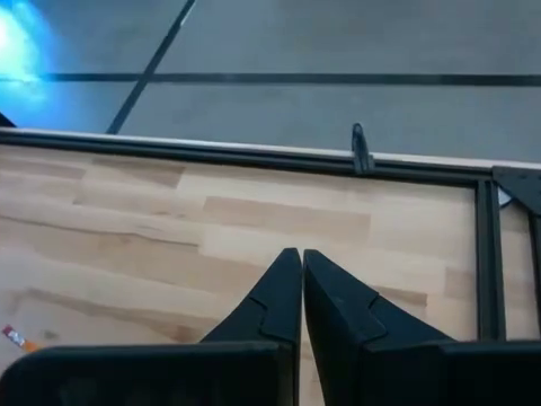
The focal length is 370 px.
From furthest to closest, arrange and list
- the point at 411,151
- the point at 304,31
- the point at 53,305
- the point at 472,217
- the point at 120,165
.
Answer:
the point at 304,31 → the point at 411,151 → the point at 120,165 → the point at 53,305 → the point at 472,217

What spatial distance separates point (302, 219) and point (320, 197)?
0.039 meters

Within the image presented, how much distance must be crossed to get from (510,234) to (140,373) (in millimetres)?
469

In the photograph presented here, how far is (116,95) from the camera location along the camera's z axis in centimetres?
225.4

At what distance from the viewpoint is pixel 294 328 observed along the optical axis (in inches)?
2.51

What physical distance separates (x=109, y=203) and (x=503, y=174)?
530 mm

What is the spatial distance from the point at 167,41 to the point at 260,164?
231.4cm

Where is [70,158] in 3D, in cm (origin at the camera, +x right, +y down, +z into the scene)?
(-34.0, -7.6, 62.4)

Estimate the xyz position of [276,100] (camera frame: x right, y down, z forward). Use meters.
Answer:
(0.034, -0.544, 1.962)

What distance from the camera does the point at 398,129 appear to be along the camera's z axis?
1.702 metres

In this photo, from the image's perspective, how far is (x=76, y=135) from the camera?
63.6 cm

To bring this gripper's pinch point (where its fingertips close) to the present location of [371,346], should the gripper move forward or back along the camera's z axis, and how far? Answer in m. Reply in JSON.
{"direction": "back", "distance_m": 0.050}

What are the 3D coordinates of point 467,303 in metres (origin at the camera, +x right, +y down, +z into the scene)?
(0.207, 0.106, 0.382)

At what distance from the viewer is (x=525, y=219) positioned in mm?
414

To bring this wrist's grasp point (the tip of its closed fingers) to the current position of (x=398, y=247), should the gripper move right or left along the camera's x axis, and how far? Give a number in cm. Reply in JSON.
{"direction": "right", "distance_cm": 13.8}

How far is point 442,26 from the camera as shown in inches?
79.69

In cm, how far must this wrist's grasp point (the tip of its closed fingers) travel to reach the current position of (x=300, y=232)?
35.7

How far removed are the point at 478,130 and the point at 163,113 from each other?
5.268 feet

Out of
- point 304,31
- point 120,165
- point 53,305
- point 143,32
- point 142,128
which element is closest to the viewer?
point 53,305

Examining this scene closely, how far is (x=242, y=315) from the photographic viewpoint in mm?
67

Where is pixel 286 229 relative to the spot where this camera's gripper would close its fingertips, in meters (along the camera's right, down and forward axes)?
(0.009, 0.016, 0.362)

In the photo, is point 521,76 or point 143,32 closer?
point 521,76

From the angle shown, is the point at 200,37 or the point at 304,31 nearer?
the point at 304,31

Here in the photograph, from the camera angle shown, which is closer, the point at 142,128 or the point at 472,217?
the point at 472,217

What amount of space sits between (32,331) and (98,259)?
115 millimetres

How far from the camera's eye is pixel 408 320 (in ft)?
0.218

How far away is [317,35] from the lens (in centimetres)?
219.7
